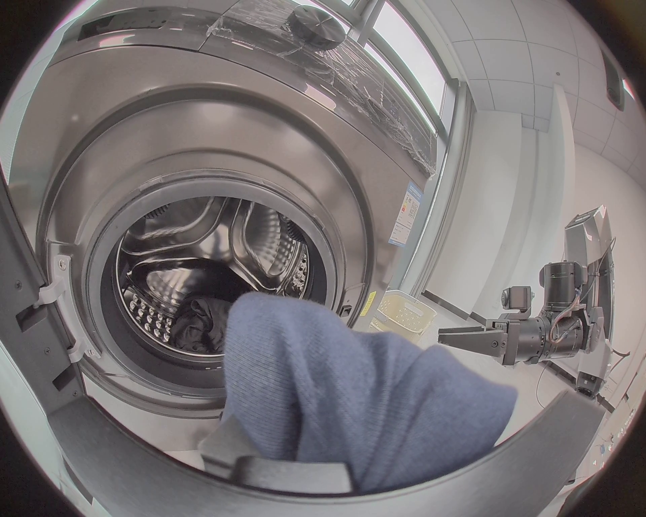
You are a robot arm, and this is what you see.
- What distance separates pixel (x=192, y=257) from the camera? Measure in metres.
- 0.363 m.
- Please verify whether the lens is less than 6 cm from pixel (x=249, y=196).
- No.
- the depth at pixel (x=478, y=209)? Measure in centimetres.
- 167.3 cm.
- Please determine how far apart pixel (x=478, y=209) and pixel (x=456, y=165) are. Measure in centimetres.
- 65.9 cm.
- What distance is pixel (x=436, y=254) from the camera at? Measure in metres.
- 1.895 m.
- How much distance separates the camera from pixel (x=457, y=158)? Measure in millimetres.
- 1449 mm.
